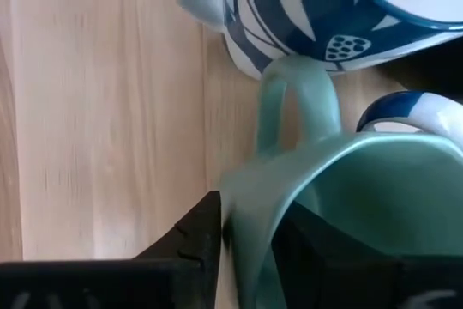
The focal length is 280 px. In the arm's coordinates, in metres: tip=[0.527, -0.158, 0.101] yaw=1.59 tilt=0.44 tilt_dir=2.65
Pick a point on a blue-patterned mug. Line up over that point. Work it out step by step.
Blue-patterned mug: pixel (354, 33)
Going straight down, the gripper lands at: (205, 183)
Gap right in the picture: about 0.018 m
Gap up in the picture: about 0.052 m
Picture right, in the arm's axes = (cos(yaw), sin(yaw)) = (cos(1.59), sin(1.59)) = (-0.019, 1.000)
Picture up, in the arm's axes = (-sin(yaw), cos(yaw)) = (-1.000, -0.019)
Move = gap right * picture right + gap up * picture up = 0.018 * (-0.019, 1.000) + 0.052 * (-1.000, -0.019) = (-0.052, 0.017) m
Target = tip + move = (0.527, -0.158) + (-0.052, 0.017) = (0.475, -0.141) m
Distance to move = sqrt((-0.052)^2 + 0.017^2) = 0.055 m
Lined up already (within 0.02 m)? 0.055 >= 0.02, so no
